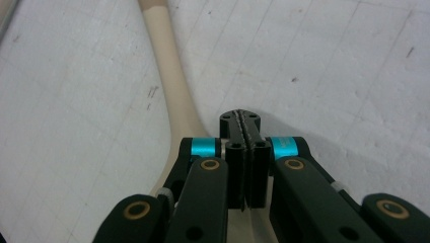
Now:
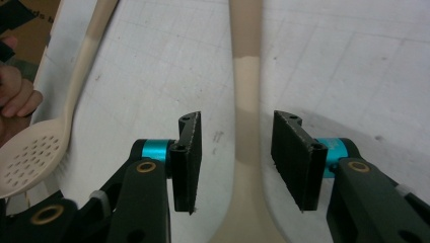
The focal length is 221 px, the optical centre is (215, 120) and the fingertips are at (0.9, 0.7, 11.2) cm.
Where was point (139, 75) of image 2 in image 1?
[68, 34]
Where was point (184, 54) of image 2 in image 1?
[119, 10]
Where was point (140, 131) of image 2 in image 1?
[68, 93]
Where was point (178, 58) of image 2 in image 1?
[114, 14]
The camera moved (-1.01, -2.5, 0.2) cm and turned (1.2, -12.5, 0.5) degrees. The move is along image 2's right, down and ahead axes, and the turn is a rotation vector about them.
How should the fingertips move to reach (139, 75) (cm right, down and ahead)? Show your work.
In image 1: (68, 34)
Lens distortion: small
Without the rotation = (68, 34) rotated by (-1.2, 12.5, -0.5) degrees = (130, 49)
Shift in y = 49 - 75 = -26 px
Pixels from centre = 49 - 120 = -71 px
Depth = (focal length * move down - pixels from centre * move ahead) / shift = (221 * (-2.5) - (-71) * 0.2) / (-26) = (-552.5 - (-14.2)) / (-26) = -538.3 / (-26) = 20.7 cm
Right of the camera = (x - centre x) * depth / focal length = (139 - 215) * 20.7 / 221 = -7.1 cm
Down from the camera = (y - centre y) * depth / focal length = (75 - 120) * 20.7 / 221 = -4.2 cm
From the fingertips = (right, down, depth) - fingertips = (-7.1, -4.2, 20.7) - (0.9, 0.7, 11.2) = (-8.0, -4.9, 9.5) cm
Between the fingers? no
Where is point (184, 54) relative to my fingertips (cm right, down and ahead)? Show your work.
In image 1: (119, 10)
Lens distortion: small
Without the rotation = (119, 10) rotated by (-1.2, 12.5, -0.5) degrees = (172, 23)
Shift in y = 23 - 54 = -31 px
Pixels from centre = 23 - 120 = -97 px
Depth = (focal length * move down - pixels from centre * move ahead) / shift = (221 * (-2.5) - (-97) * 0.2) / (-31) = (-552.5 - (-19.4)) / (-31) = -533.1 / (-31) = 17.2 cm
Right of the camera = (x - centre x) * depth / focal length = (184 - 215) * 17.2 / 221 = -2.4 cm
Down from the camera = (y - centre y) * depth / focal length = (54 - 120) * 17.2 / 221 = -5.1 cm
From the fingertips = (right, down, depth) - fingertips = (-2.4, -5.1, 17.2) - (0.9, 0.7, 11.2) = (-3.3, -5.8, 6.0) cm
Between the fingers? no
